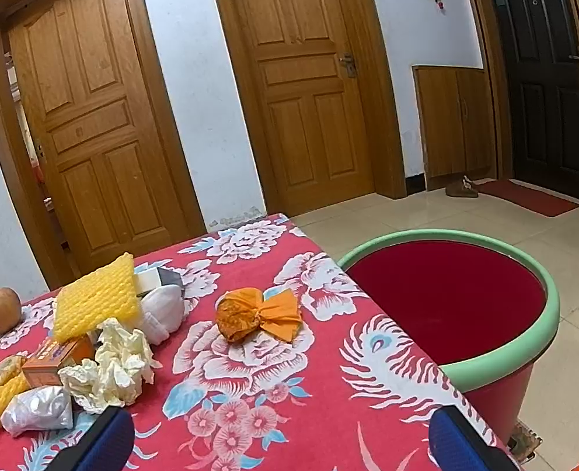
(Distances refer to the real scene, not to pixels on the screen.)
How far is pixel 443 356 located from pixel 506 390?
20.9cm

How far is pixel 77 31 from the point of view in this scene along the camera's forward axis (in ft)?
5.297

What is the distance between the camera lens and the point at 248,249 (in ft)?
1.486

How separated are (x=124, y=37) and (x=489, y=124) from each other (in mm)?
2579

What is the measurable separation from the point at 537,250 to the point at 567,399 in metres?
0.915

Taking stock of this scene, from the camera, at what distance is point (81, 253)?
2.026 metres

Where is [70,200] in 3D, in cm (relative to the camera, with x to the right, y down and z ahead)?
(-133.7, -27.8, 192.3)

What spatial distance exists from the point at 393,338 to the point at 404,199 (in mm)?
2226

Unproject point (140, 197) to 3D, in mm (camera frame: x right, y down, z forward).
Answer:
(-879, -251, 2007)

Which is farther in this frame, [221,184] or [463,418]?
[221,184]

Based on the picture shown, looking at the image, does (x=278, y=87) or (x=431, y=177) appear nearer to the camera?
(x=278, y=87)

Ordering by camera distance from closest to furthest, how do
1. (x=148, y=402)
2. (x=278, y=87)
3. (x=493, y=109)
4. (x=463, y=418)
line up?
(x=463, y=418), (x=148, y=402), (x=278, y=87), (x=493, y=109)

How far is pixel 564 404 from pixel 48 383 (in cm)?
102.2

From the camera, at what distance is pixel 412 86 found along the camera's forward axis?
2.170m

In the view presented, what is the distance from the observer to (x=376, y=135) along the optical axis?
233.9 centimetres

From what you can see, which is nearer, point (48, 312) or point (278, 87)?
point (48, 312)

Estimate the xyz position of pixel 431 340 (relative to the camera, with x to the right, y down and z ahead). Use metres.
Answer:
(0.195, 0.137, 0.446)

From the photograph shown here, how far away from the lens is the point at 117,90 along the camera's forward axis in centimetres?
178.6

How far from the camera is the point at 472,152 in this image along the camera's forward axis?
8.017 feet

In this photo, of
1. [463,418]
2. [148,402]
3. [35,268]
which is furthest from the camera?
[35,268]

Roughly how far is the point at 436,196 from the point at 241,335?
2324mm

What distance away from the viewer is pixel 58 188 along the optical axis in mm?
1881

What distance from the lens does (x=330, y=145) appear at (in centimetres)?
235.5
